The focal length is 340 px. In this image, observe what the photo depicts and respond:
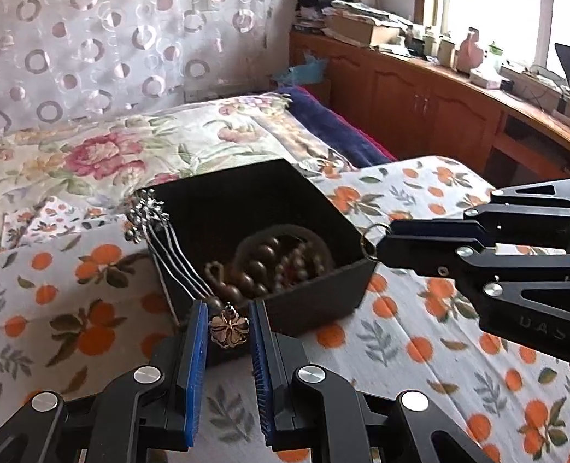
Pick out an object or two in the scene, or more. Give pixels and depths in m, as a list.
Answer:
- small flower charm (228, 325): 0.128 m
- matt black box (317, 287): 0.185 m

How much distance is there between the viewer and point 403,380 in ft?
0.643

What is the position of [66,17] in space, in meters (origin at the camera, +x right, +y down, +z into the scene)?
(-1.129, -1.184, 1.259)

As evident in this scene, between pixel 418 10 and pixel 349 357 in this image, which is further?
pixel 418 10

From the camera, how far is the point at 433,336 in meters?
0.223

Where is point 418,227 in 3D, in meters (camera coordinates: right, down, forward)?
(0.070, -0.002, 0.167)

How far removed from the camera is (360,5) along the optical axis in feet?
5.226

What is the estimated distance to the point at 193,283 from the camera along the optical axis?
21.3 cm

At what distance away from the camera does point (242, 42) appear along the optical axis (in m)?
1.874

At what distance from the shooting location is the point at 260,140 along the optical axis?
1054mm

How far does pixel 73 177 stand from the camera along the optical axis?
2.729 feet

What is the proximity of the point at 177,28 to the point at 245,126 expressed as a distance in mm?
1079

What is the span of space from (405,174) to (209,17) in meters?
1.864

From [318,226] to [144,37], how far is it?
6.283 ft

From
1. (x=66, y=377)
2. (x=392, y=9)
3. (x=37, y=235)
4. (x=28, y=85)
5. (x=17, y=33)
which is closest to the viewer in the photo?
(x=66, y=377)

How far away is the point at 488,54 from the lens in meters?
1.246

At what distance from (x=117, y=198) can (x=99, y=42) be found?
4.405 feet

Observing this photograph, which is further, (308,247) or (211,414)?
(308,247)
